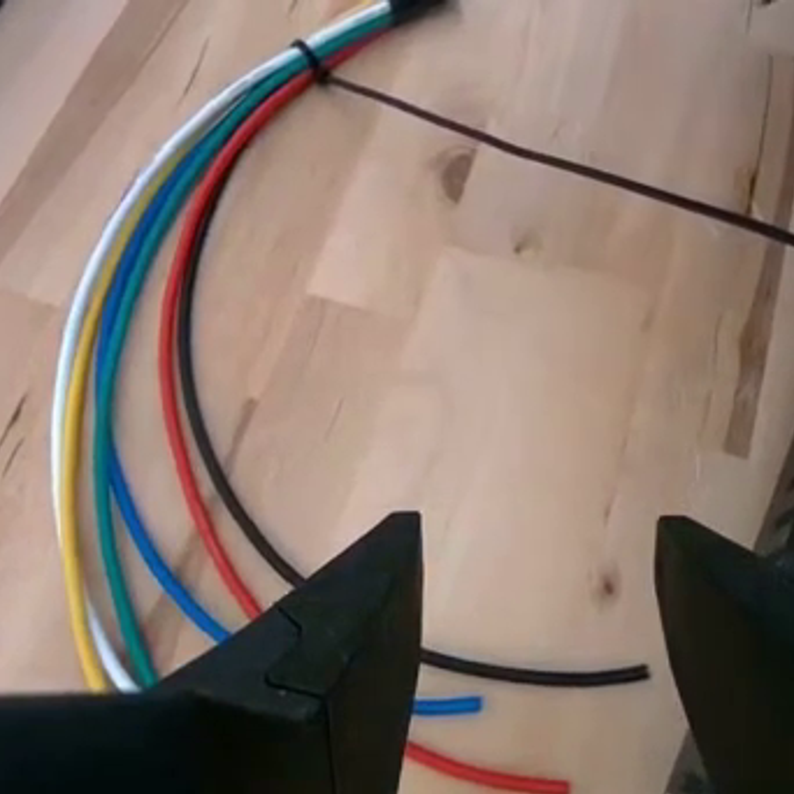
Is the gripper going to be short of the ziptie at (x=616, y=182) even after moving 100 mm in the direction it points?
Yes.
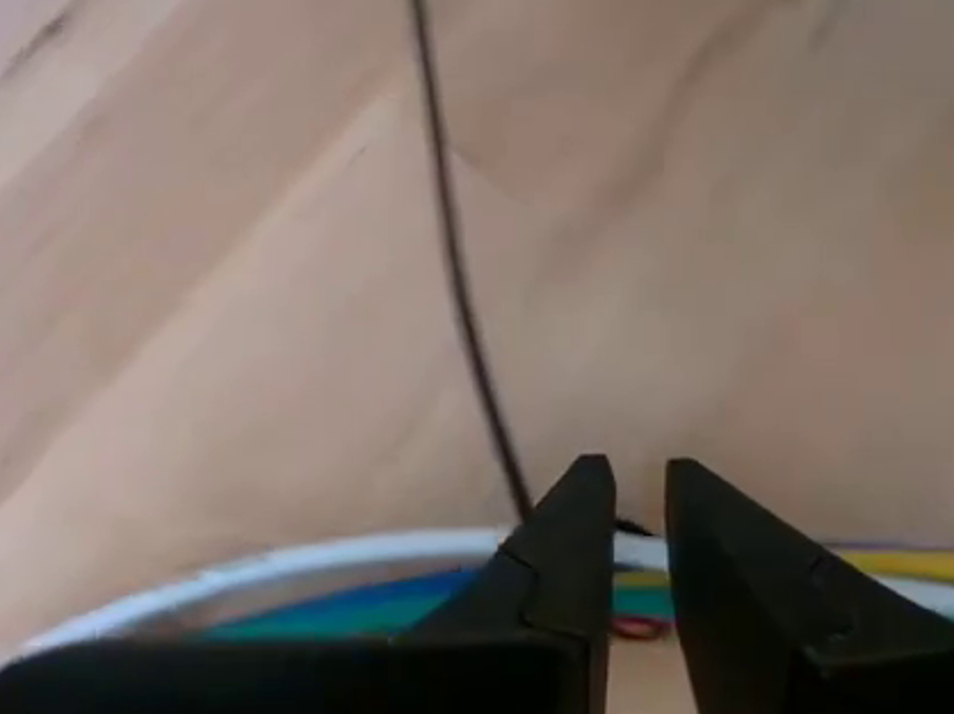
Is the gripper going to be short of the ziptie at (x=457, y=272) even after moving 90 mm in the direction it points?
No.
